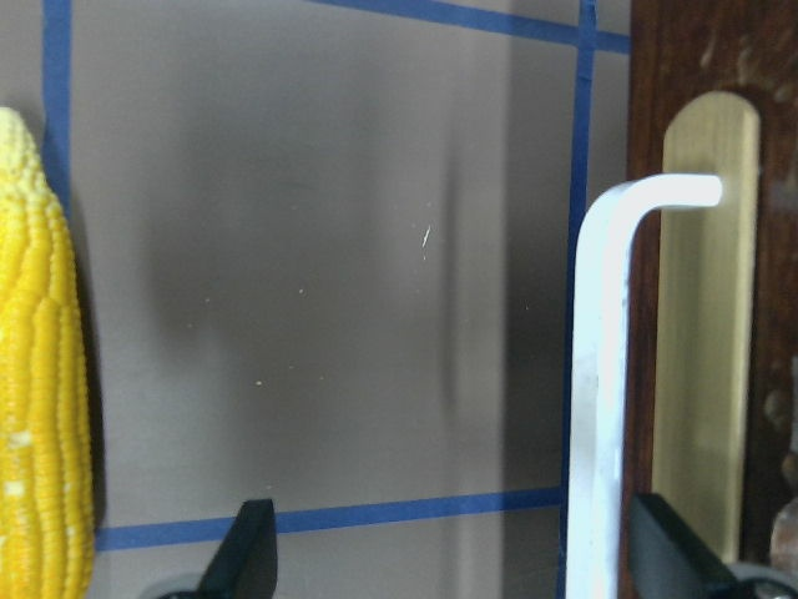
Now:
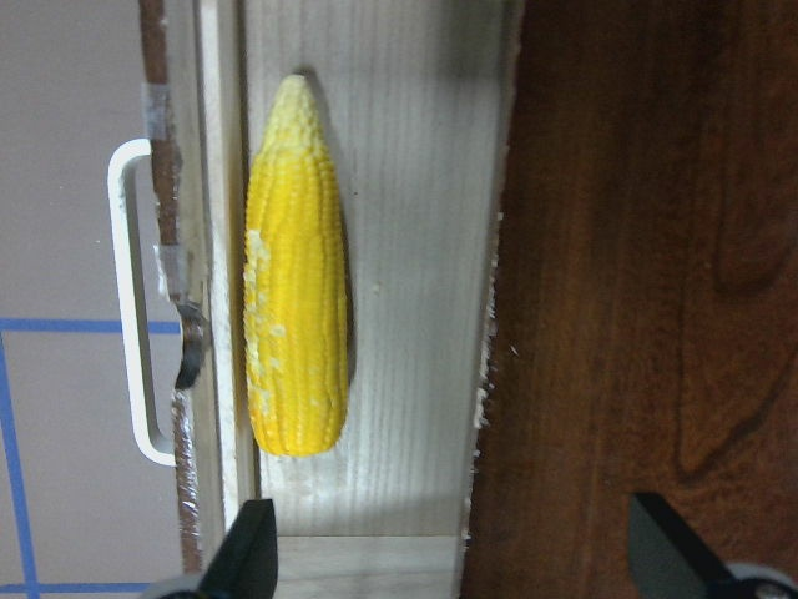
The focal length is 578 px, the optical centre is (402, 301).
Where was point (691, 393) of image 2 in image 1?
out of view
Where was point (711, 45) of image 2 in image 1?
out of view
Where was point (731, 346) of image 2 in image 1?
out of view
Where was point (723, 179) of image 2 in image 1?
out of view
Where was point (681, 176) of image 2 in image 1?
out of view
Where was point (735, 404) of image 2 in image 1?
out of view
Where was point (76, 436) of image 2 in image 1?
out of view
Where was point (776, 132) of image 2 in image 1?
out of view
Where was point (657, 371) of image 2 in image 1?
out of view
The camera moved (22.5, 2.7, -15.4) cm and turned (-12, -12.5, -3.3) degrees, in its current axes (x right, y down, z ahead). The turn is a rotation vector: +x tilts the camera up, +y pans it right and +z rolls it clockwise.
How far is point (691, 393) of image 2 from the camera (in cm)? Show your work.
Same point in image 1: out of view, so can't triangulate
Depth by eye: about 23.6 cm
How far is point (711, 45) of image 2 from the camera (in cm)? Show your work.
Same point in image 1: out of view, so can't triangulate
Depth by eye: about 20.0 cm
